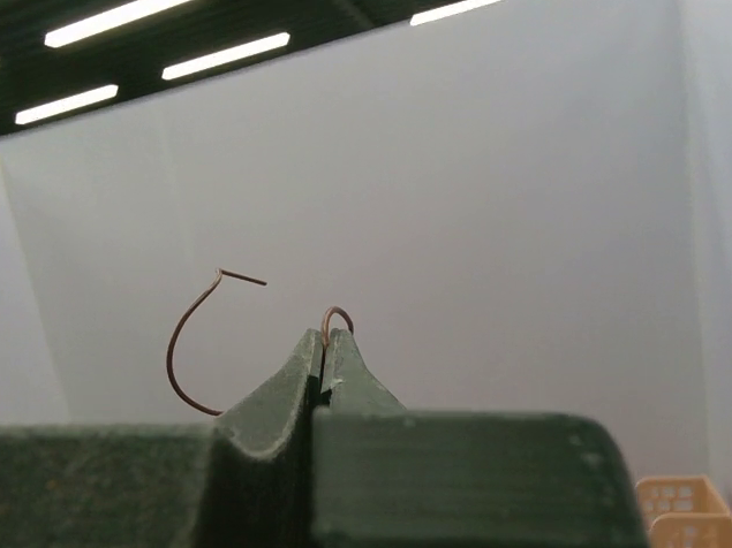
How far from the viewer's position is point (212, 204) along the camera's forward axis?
0.889 meters

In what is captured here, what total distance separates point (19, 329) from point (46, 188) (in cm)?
29.1

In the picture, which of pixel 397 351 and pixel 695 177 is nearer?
pixel 695 177

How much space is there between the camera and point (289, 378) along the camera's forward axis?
10.0cm

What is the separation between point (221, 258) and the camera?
2.971 ft

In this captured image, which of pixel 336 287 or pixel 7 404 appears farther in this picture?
pixel 7 404

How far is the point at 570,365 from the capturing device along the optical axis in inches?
30.84

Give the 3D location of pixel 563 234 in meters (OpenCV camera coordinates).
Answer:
(0.291, -0.059, 0.747)

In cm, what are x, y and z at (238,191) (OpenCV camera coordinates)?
(-22.4, -14.4, 87.1)

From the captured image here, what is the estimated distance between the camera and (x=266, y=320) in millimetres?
908

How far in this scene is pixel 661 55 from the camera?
0.668 meters

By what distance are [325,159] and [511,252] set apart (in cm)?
33.1

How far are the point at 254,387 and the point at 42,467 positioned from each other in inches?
37.57

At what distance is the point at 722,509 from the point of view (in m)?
0.621

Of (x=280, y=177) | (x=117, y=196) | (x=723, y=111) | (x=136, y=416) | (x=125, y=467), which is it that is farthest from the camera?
(x=136, y=416)

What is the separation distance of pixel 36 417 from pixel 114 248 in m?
0.391

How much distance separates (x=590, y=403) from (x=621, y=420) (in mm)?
52

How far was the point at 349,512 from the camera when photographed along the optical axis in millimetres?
30

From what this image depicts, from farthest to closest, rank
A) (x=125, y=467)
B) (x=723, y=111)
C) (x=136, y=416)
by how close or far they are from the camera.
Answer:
(x=136, y=416) > (x=723, y=111) > (x=125, y=467)

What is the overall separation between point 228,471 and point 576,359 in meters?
0.821

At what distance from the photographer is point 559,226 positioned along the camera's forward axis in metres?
0.746

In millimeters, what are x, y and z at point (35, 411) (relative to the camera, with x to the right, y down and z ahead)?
(-676, 281, 990)
